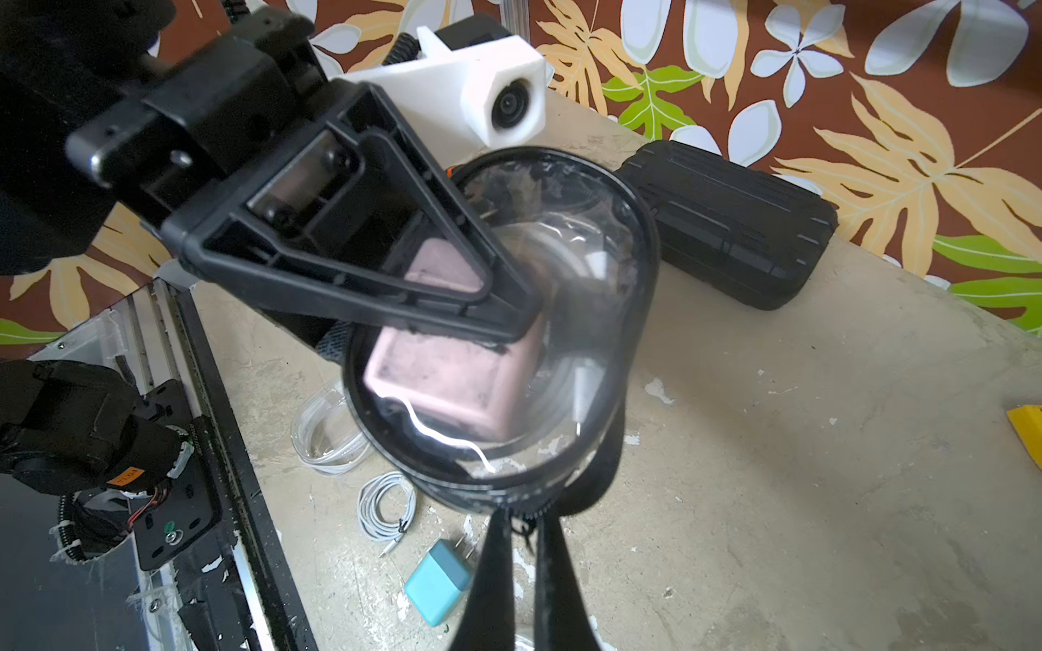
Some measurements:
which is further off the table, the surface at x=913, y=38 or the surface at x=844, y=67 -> The surface at x=913, y=38
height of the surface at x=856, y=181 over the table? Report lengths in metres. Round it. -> 0.05 meters
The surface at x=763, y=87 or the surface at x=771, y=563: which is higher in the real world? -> The surface at x=763, y=87
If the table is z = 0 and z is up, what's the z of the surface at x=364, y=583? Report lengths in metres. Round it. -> 0.00 meters
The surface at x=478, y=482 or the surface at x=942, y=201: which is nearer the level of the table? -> The surface at x=942, y=201
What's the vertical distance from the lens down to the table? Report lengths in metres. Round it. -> 0.38 meters
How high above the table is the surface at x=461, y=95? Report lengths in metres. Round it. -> 0.31 meters
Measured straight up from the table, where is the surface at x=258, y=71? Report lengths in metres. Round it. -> 0.34 meters
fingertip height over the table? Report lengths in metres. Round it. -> 0.27 meters
